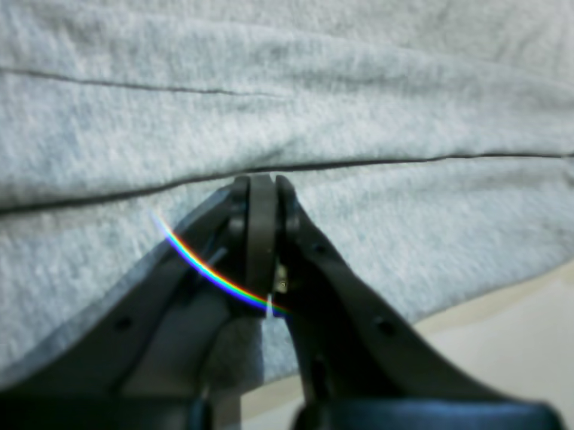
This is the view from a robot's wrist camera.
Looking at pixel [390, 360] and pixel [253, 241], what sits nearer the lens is pixel [390, 360].
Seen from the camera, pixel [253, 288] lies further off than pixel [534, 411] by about 5 cm.
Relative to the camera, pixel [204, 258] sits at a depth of 9 cm.
